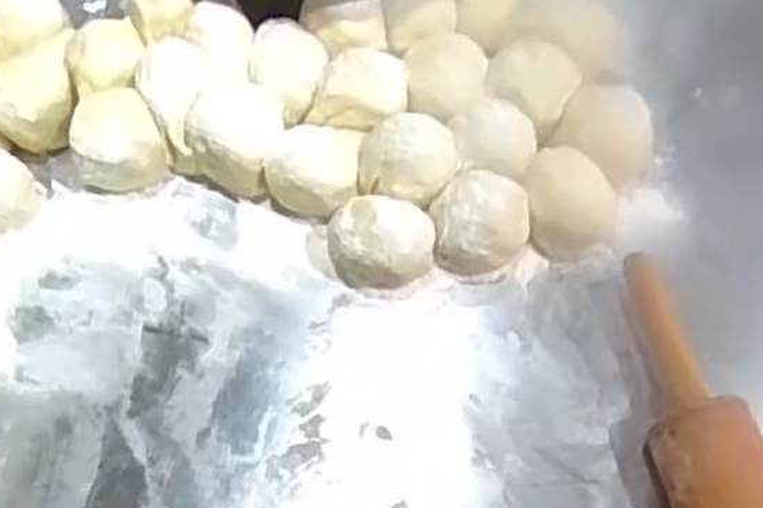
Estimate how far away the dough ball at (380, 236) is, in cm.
56.2
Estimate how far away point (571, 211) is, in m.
0.55
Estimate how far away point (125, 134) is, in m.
0.56
